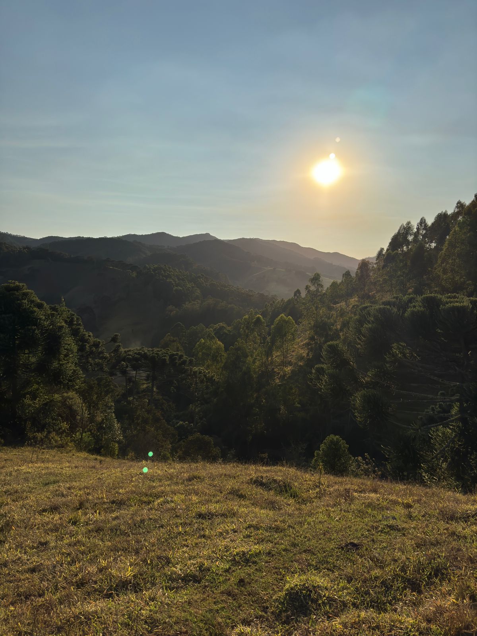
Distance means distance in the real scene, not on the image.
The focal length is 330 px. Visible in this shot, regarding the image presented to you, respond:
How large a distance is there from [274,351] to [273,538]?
52.4 meters

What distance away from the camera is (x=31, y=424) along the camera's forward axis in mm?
21438

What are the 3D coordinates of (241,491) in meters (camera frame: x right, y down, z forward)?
(0.10, 5.30, 10.12)

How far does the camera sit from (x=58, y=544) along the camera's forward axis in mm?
7285

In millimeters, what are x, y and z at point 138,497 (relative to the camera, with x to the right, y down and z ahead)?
(-2936, 5283, 9750)

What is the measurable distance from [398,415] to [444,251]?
21.7 metres

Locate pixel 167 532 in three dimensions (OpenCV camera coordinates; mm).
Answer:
(-1623, 4934, 7637)

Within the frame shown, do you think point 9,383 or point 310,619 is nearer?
point 310,619

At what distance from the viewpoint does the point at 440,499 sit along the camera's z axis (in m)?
9.13

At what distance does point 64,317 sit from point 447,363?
89.9 ft

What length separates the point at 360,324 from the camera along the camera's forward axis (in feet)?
71.4

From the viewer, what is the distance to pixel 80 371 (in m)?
25.1

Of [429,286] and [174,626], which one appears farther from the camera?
[429,286]

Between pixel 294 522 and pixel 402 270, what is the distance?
66.6 m

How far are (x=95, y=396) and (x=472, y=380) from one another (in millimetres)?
25936

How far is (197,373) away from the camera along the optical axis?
44.8m

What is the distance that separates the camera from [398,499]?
9.09 meters

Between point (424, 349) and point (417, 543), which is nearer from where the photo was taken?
point (417, 543)

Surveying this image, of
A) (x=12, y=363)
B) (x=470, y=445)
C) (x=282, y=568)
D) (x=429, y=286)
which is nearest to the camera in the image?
(x=282, y=568)

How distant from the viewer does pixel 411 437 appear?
1636cm

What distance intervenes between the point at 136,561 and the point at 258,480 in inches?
215

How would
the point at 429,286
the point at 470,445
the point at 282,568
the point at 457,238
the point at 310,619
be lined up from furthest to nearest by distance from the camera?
the point at 429,286, the point at 457,238, the point at 470,445, the point at 282,568, the point at 310,619

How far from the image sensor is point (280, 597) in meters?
5.31
